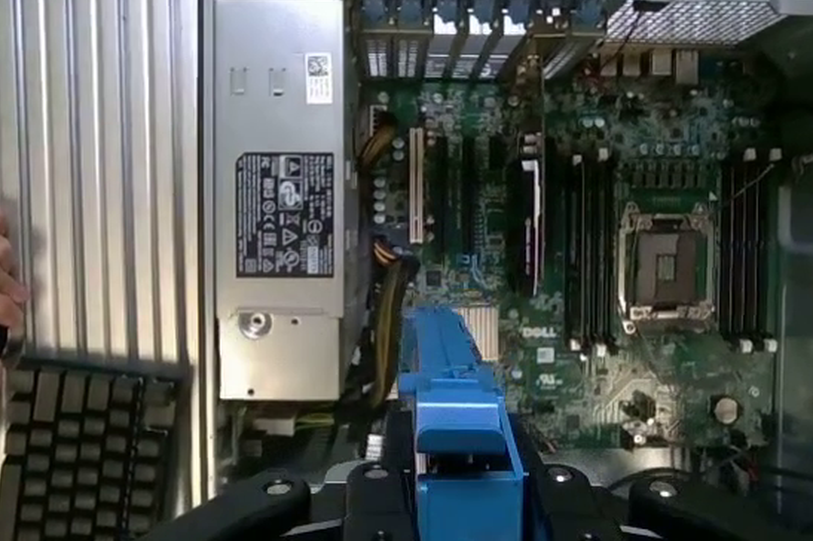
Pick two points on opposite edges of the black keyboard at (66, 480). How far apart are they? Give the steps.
Physical size ≈ 12.3 cm
Opposite edges: (2, 474), (169, 492)
Size in pixels = √((169 − 2)² + (492 − 474)²) = 168 px
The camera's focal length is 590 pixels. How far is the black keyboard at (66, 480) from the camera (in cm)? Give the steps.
Distance = focal length × physical size ÷ size in pixels = 590 × 12.3 ÷ 168 = 43.2 cm
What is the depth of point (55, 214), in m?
0.467
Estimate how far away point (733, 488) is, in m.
0.471
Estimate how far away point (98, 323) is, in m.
0.471
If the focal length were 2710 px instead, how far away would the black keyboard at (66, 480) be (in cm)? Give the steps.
Distance = focal length × physical size ÷ size in pixels = 2710 × 12.3 ÷ 168 = 198.4 cm
